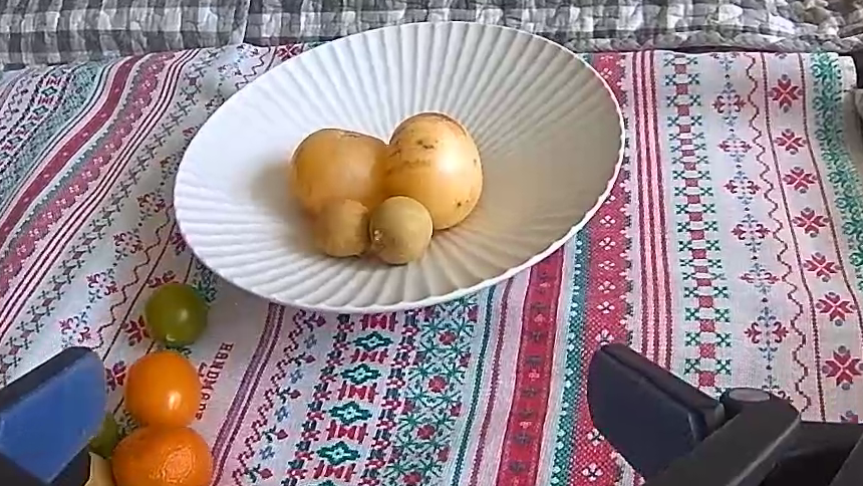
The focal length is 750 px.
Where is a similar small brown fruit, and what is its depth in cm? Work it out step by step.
Pixel: (399, 227)
Edge pixels: (401, 195), (401, 264)
Span in the image = 264 − 195 = 69 px
Actual span ≈ 2.8 cm
Depth = focal length × actual span ÷ span in the image = 750 × 2.8 ÷ 69 = 30.4 cm
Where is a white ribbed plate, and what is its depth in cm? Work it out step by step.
Pixel: (539, 114)
Edge pixels: (182, 232), (615, 103)
Span in the image = √((615 − 182)² + (232 − 103)²) = 452 px
Actual span ≈ 20.6 cm
Depth = focal length × actual span ÷ span in the image = 750 × 20.6 ÷ 452 = 34.2 cm
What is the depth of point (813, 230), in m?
0.291
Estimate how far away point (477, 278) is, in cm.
27.5
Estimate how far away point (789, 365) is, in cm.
24.4
